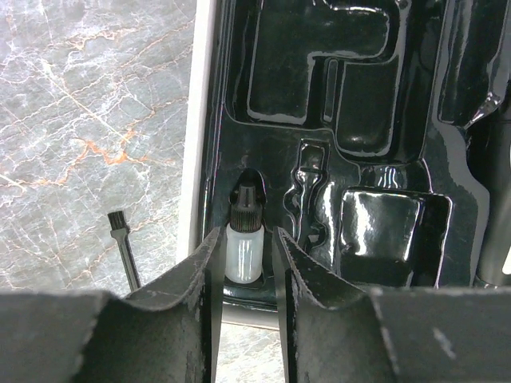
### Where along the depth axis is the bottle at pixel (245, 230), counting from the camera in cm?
16 cm or so.

